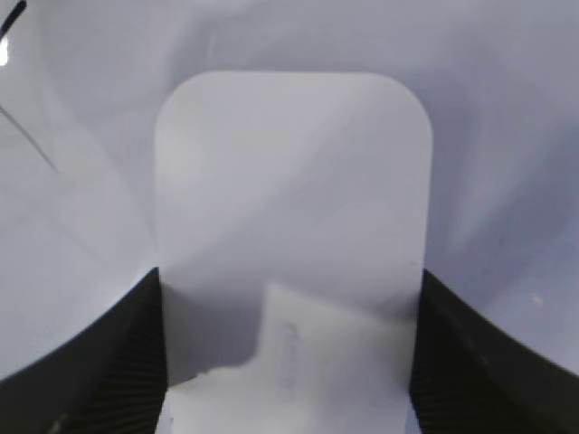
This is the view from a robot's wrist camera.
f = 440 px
What is the distance between the camera and the spot at pixel (x=223, y=50)?
=> Roughly 113 mm.
Does the spot at pixel (x=202, y=108) sit beyond the 61 mm mark from the camera?
=> Yes.
How far is the spot at pixel (x=276, y=263) to the spot at pixel (x=198, y=34)?
=> Roughly 60 mm.
Is the spot at pixel (x=333, y=110) out past 72 mm from the camera?
=> Yes.
The spot at pixel (x=346, y=294) is how far from the camera?
=> Roughly 103 mm.
Estimate the camera's range to the spot at pixel (x=276, y=263).
=> Roughly 102 mm.
Estimate how far from the lens the spot at pixel (x=198, y=34) is.
=> Roughly 111 mm.
